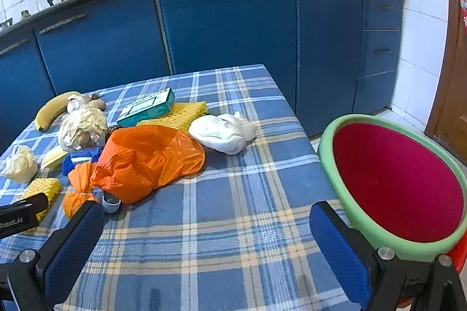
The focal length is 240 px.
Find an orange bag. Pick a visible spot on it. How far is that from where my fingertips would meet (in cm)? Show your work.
Where the fingertips would meet: pixel (211, 199), depth ≈ 12.9 cm
Orange bag: pixel (167, 147), depth ≈ 28.1 cm
Forward = object depth - fingertip depth = 28.1 - 12.9 = 15.2 cm
Right of the fingertips ≈ -4.9 cm
Down from the fingertips ≈ -1.8 cm
Total distance = sqrt(forward^2 + right^2 + down^2) = sqrt(15.2^2 + (-4.9)^2 + (-1.8)^2) = 16.1 cm
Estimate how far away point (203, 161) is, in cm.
26.2
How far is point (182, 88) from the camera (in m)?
0.461
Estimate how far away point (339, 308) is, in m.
0.120
